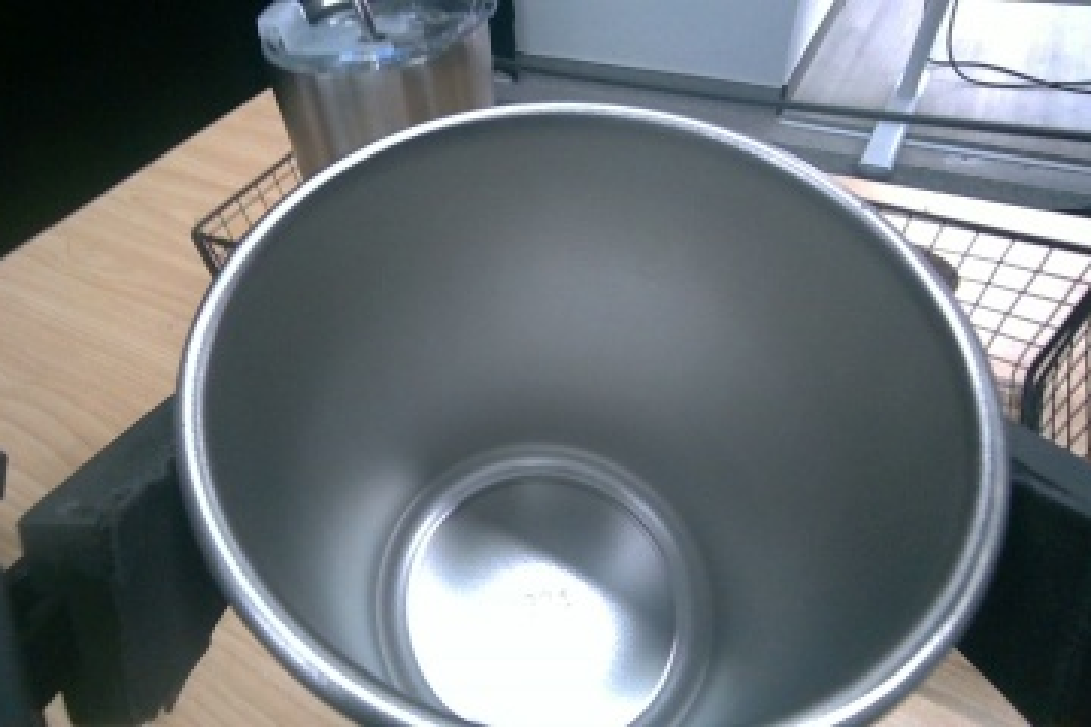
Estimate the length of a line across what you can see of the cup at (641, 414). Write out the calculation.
True size ≈ 8.1 cm
Opposite edges: (180, 414), (998, 414)
Size in the image = 998 - 180 = 818 px
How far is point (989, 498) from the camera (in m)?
0.061
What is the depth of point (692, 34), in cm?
170.7
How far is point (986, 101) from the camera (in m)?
1.648
